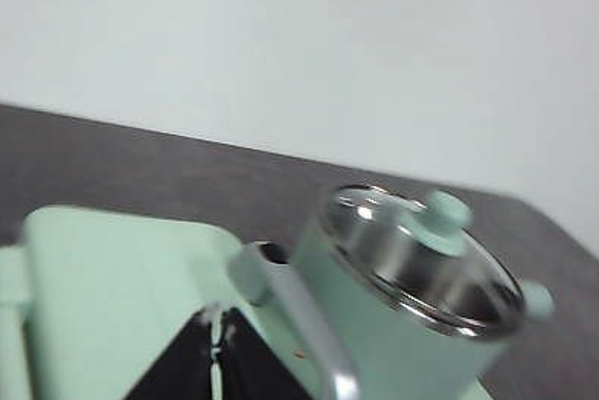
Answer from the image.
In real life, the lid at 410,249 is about 15 cm long.
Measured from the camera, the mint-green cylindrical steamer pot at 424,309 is 42 cm away.
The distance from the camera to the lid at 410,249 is 48 cm.
